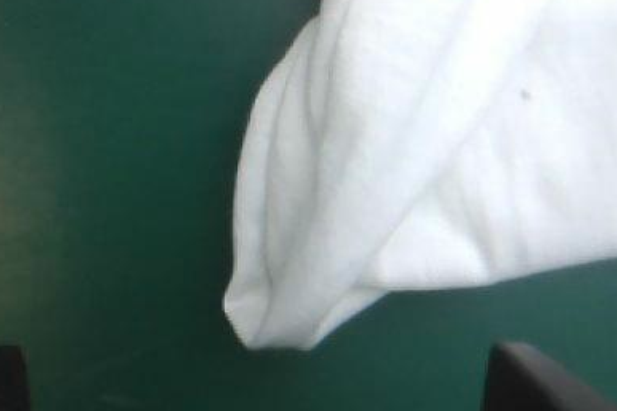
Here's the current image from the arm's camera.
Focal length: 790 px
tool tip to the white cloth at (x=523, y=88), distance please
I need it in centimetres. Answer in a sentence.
The white cloth is 9.3 centimetres away.

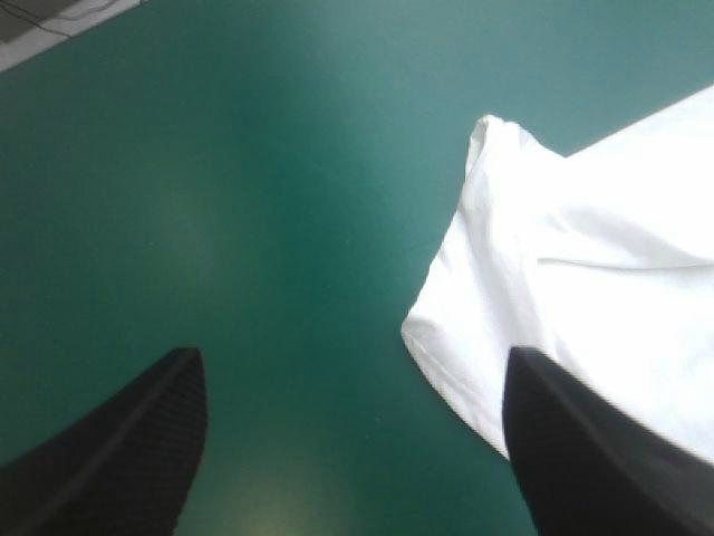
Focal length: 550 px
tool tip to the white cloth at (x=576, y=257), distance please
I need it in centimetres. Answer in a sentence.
The white cloth at (x=576, y=257) is 30.4 centimetres away.

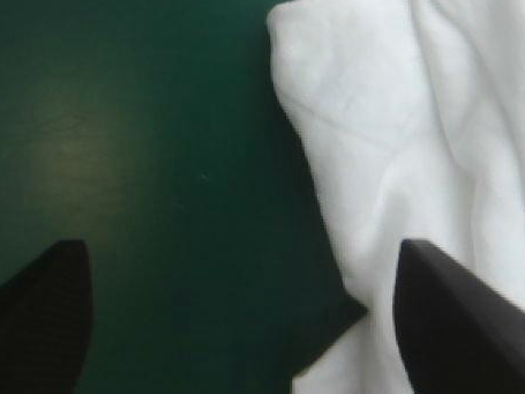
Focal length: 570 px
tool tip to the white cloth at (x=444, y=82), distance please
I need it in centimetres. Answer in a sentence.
The white cloth is 7.9 centimetres away.

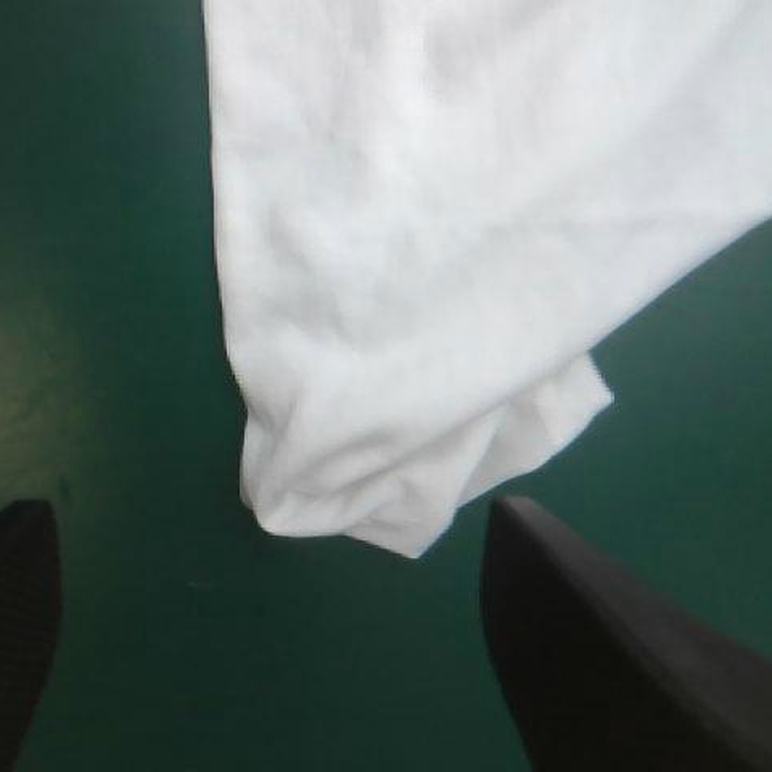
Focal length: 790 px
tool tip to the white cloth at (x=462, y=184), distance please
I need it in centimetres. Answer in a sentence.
The white cloth is 12.7 centimetres away.

